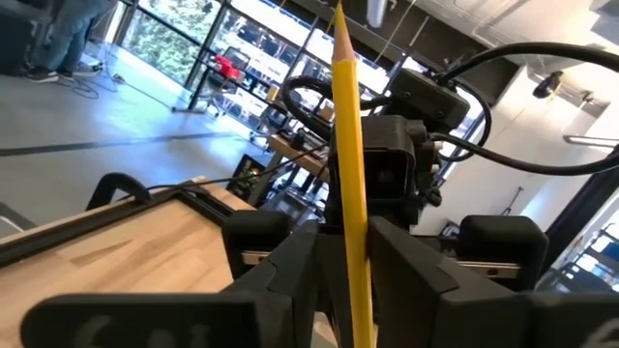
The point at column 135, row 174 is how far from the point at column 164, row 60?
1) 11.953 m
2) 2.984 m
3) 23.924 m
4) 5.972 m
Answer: 2
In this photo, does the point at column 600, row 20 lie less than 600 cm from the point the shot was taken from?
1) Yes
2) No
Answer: 1
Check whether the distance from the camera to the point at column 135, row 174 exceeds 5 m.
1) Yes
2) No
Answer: 2
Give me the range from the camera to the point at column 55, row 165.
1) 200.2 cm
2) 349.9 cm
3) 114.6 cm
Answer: 1
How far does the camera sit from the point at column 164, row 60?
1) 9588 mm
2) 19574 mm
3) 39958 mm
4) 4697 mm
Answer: 4
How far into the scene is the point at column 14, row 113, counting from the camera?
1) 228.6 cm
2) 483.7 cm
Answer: 1
